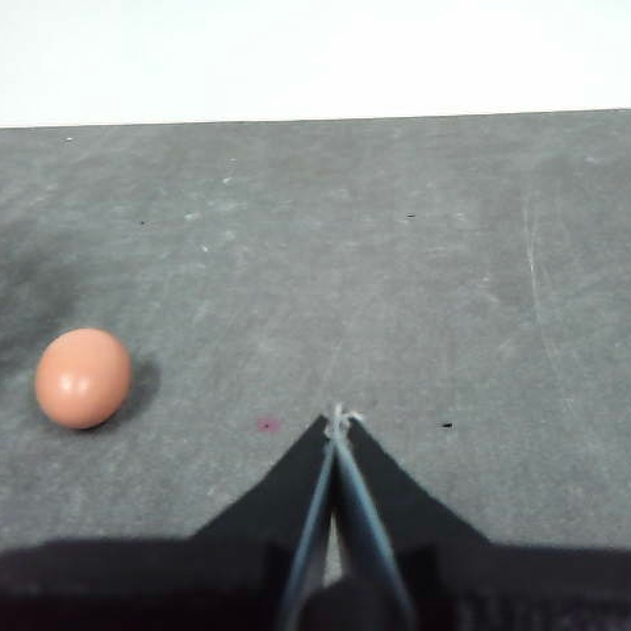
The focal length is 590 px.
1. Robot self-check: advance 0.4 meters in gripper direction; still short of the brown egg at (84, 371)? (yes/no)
No
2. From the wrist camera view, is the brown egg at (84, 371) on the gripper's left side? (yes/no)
Yes
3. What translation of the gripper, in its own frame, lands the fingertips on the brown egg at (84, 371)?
0.121 meters left; 0.054 meters down; 0.147 meters forward
